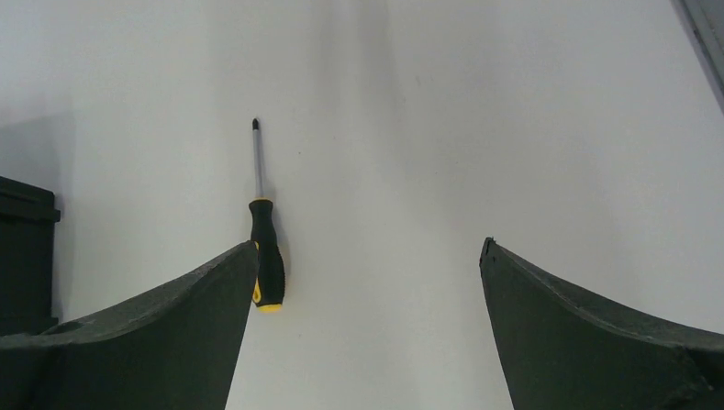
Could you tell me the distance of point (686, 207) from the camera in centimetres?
26.7

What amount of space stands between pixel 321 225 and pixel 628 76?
0.860ft

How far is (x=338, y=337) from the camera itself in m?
0.284

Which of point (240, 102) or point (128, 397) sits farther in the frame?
point (240, 102)

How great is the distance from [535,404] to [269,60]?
333 mm

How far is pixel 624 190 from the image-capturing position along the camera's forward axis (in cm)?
27.7

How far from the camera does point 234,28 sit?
36.5 centimetres

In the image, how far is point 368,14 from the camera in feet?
1.135

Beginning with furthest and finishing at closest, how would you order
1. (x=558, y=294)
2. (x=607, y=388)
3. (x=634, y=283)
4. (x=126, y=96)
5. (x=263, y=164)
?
(x=126, y=96), (x=263, y=164), (x=634, y=283), (x=558, y=294), (x=607, y=388)

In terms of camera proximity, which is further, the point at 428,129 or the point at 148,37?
the point at 148,37

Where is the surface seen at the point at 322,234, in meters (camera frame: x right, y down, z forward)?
(-0.030, 0.022, 0.304)

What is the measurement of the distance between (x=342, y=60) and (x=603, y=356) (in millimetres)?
314

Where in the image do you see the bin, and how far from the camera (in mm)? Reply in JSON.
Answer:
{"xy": [15, 250], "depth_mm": 300}

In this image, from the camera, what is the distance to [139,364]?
0.075m

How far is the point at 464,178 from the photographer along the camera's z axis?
297 mm

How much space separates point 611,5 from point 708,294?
231 millimetres

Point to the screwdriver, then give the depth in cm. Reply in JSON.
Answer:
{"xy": [266, 250], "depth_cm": 28.3}

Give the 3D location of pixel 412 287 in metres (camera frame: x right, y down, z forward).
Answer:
(0.036, 0.059, 0.284)

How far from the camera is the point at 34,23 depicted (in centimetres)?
40.6
